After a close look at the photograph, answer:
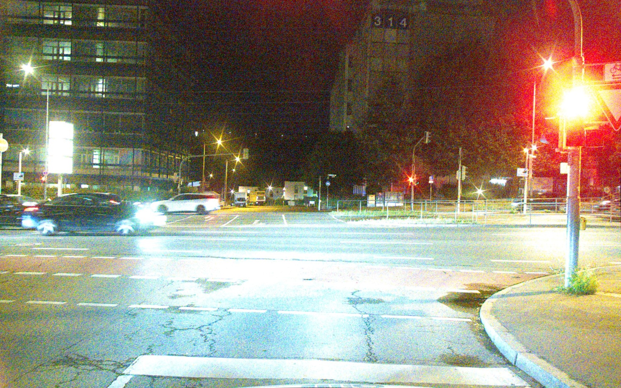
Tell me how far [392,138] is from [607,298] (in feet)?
147

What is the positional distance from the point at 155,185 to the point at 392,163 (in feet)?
100

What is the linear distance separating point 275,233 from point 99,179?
149 feet

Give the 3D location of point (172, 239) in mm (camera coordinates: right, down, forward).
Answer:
(-4663, 1520, 17017)

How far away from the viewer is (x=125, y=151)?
58.9 m

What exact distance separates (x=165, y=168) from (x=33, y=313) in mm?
63980

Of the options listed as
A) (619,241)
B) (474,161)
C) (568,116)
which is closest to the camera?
(568,116)

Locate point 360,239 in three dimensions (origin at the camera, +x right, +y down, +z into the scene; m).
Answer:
(1.53, 1.60, 17.91)

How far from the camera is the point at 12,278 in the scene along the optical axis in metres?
8.98

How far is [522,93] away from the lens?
50033 millimetres

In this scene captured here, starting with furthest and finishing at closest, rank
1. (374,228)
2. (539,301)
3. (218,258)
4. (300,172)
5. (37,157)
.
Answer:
(300,172), (37,157), (374,228), (218,258), (539,301)

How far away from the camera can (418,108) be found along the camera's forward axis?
56.5 m

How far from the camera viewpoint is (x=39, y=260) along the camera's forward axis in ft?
37.4

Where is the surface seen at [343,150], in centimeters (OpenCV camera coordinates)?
(304, -432, 5815)

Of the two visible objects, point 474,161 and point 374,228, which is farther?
point 474,161

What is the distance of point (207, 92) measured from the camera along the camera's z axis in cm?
2782

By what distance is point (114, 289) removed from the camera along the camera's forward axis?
8.23 m

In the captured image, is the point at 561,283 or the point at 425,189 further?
the point at 425,189

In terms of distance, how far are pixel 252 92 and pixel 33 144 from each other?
138 ft

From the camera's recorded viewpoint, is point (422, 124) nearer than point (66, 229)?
No

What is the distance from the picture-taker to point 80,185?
2372 inches

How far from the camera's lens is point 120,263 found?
11.1 m

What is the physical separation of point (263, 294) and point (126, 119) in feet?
182
